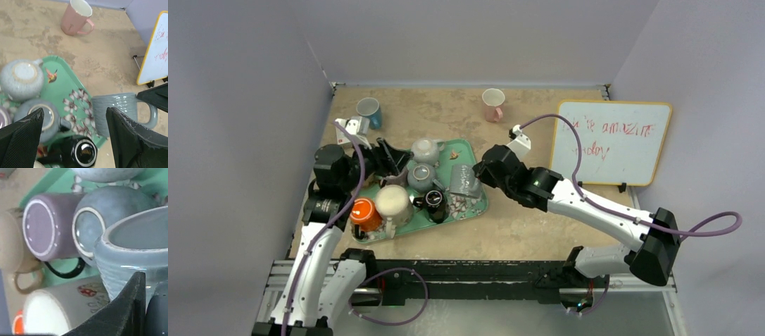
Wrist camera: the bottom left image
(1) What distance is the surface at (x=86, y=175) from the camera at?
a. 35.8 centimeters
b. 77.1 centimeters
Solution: a
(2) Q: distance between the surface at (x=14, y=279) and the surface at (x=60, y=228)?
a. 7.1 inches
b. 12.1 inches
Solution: a
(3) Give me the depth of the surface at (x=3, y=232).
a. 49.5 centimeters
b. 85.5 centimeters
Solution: a
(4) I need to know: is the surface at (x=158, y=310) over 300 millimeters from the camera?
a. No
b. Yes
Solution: a
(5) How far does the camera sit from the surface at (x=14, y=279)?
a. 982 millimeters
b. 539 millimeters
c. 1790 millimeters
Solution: b
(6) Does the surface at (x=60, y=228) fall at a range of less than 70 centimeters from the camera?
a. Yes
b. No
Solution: a
